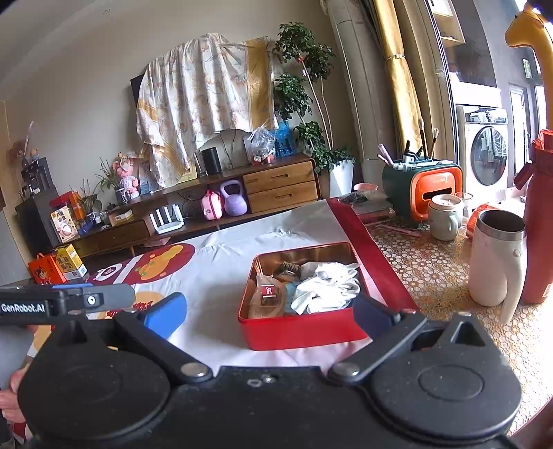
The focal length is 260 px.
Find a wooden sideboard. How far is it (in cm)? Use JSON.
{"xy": [280, 177], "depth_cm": 182.3}
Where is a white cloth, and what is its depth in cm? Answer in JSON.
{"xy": [325, 290], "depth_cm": 32.8}
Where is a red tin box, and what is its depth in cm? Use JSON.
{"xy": [304, 333], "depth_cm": 32.6}
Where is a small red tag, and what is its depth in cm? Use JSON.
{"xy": [268, 290], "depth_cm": 39.3}
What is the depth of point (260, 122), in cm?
185.9
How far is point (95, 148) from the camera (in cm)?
191.3
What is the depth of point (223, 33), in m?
1.60
